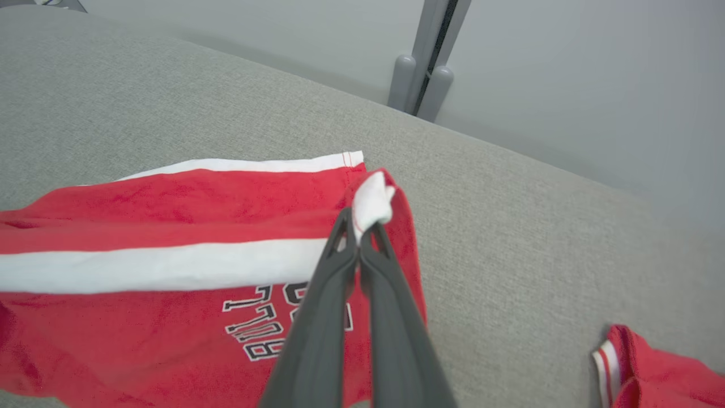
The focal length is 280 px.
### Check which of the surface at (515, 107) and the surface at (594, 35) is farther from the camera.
The surface at (515, 107)

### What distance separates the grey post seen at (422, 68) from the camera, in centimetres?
50.3 cm

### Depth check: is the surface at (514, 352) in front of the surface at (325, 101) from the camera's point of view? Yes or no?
Yes

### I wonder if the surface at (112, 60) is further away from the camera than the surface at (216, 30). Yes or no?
No

